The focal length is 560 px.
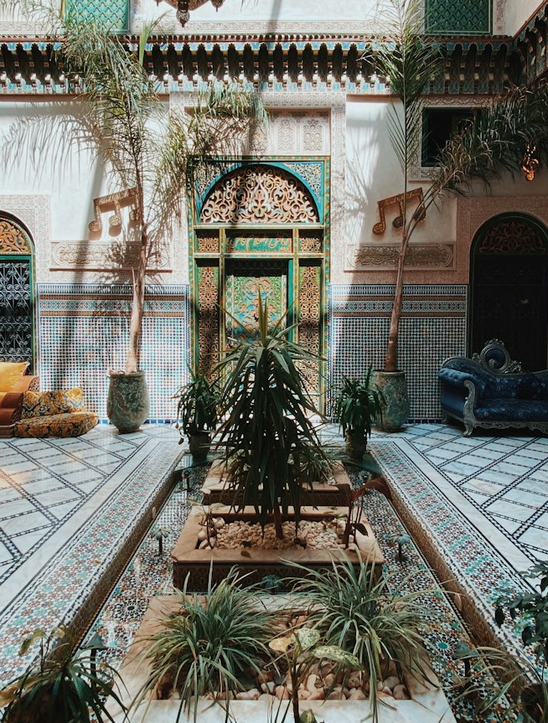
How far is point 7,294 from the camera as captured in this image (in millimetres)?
6188

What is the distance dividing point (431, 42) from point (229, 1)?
2.21 meters

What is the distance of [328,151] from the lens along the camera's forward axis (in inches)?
237

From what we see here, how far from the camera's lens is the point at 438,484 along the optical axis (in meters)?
3.79

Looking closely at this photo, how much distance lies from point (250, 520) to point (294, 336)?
329cm

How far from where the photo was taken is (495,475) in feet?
13.2

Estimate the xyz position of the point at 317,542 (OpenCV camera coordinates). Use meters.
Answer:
(0.22, 0.89, 2.78)

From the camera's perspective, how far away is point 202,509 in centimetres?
313

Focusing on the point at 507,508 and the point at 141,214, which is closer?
the point at 507,508

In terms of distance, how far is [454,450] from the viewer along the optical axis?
15.7 ft

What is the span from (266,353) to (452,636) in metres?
1.35

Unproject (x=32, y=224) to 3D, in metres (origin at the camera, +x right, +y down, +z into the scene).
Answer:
(-2.63, -1.50, 6.04)

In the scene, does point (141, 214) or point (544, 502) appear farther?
point (141, 214)

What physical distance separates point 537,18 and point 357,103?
1.83 m

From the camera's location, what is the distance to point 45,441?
17.3 ft

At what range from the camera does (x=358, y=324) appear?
6058 mm

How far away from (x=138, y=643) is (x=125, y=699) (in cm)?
22

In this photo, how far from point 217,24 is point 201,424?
14.2 ft

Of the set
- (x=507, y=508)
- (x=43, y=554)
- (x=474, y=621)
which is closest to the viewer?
(x=474, y=621)

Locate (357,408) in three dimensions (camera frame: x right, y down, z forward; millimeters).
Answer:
(654, 363, 4379)

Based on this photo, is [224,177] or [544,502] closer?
[544,502]

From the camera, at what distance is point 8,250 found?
6126mm

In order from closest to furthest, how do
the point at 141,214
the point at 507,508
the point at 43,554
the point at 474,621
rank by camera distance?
the point at 474,621
the point at 43,554
the point at 507,508
the point at 141,214
